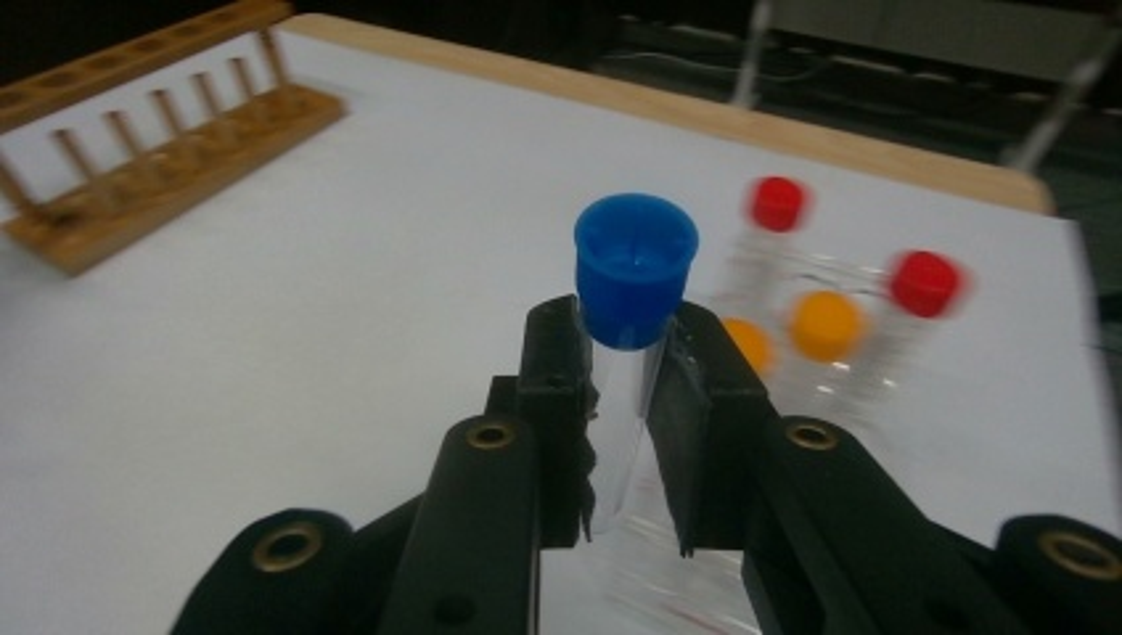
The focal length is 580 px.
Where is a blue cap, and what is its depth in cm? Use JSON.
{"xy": [636, 234], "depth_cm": 7.4}
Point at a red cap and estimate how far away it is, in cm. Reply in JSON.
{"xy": [924, 284], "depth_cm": 16.8}
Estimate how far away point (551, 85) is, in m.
0.570
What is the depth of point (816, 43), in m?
1.918
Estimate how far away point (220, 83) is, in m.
0.530
